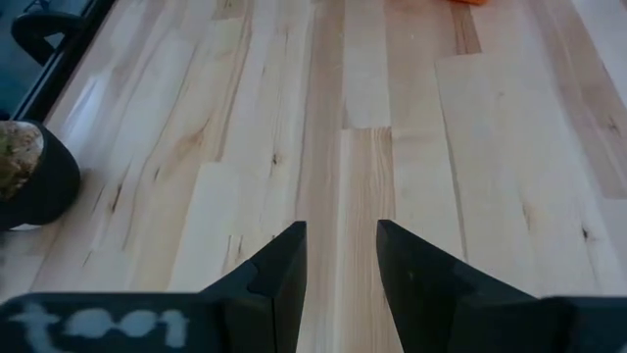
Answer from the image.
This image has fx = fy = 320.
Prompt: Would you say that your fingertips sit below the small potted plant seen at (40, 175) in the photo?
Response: Yes.

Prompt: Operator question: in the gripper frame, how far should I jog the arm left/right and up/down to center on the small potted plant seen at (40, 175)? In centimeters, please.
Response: 24 centimetres left / 3 centimetres down.

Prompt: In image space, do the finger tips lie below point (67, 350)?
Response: No.

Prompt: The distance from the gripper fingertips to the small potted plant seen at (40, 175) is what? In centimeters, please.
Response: Roughly 28 centimetres.

